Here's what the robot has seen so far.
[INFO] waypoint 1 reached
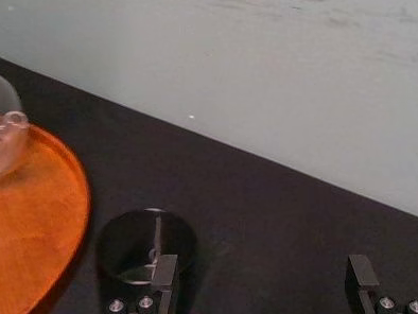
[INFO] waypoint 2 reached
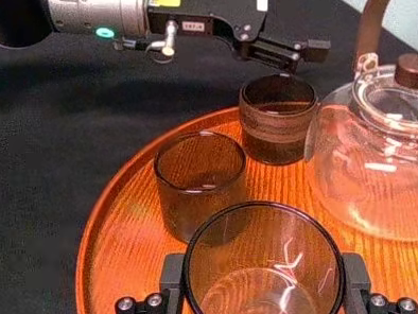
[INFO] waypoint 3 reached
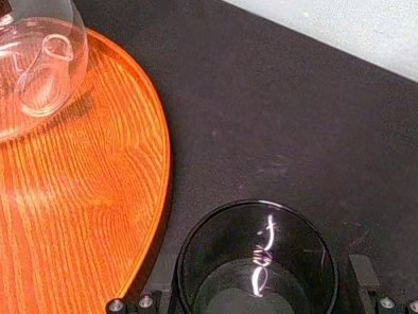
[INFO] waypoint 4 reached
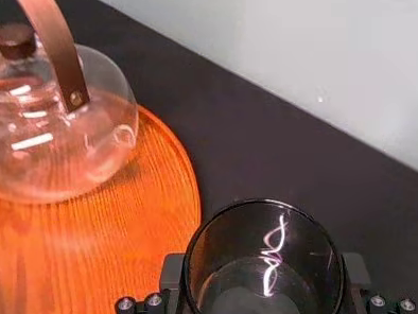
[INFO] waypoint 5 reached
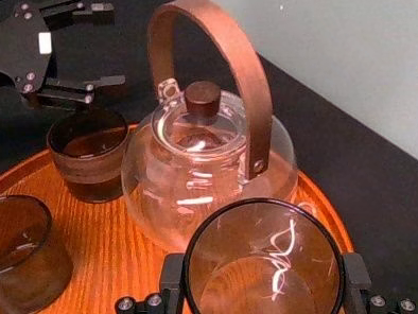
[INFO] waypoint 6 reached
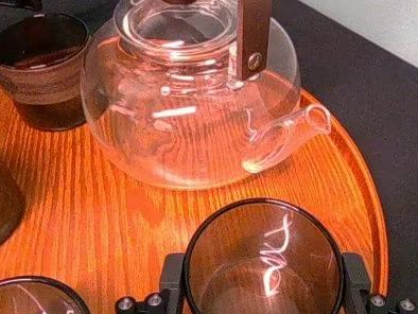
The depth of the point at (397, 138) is 0.30 m.
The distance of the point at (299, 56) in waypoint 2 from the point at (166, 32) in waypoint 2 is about 0.11 m.
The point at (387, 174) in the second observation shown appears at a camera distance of 0.28 m.
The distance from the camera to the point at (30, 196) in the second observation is 0.38 m.
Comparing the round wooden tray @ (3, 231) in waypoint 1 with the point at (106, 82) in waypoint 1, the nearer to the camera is the round wooden tray @ (3, 231) in waypoint 1.
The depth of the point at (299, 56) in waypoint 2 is 0.32 m.
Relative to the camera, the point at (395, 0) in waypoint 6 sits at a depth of 0.35 m.
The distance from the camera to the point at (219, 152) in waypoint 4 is 0.39 m.
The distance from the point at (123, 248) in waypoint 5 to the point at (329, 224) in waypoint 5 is 0.17 m.
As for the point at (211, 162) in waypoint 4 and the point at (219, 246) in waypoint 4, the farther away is the point at (211, 162) in waypoint 4.
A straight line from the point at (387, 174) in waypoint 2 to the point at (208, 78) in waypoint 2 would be 0.29 m long.
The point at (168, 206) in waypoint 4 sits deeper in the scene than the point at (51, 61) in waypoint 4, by 0.08 m.
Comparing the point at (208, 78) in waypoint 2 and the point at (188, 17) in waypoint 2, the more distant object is the point at (208, 78) in waypoint 2.
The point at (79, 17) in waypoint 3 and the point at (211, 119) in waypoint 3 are 0.12 m apart.
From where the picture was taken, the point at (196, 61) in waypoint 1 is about 0.47 m away.
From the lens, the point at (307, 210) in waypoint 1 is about 0.41 m away.
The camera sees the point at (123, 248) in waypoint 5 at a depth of 0.35 m.
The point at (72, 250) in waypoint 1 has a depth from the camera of 0.33 m.
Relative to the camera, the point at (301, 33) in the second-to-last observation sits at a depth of 0.49 m.
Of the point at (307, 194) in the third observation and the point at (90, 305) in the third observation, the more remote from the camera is the point at (307, 194) in the third observation.
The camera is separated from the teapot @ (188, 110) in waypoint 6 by 0.23 m.
